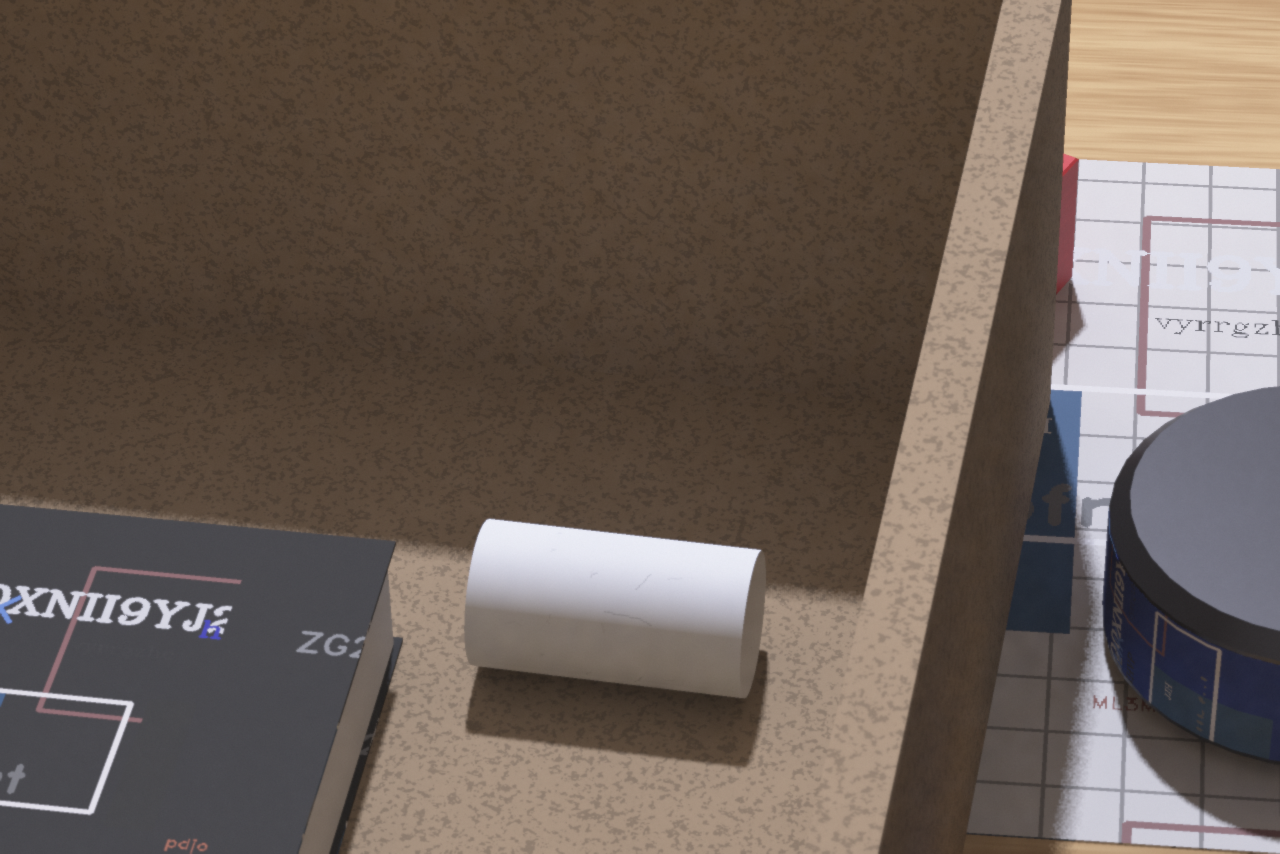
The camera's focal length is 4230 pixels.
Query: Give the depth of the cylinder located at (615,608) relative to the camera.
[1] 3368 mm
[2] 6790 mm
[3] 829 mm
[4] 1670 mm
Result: 3
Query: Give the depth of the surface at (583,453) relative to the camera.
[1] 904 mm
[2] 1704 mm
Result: 1
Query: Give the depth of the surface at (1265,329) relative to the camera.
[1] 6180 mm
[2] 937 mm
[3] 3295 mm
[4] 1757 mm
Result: 2
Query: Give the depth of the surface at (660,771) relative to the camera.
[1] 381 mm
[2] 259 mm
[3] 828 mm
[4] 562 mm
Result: 3
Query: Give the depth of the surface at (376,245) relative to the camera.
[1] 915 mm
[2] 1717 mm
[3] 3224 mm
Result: 1
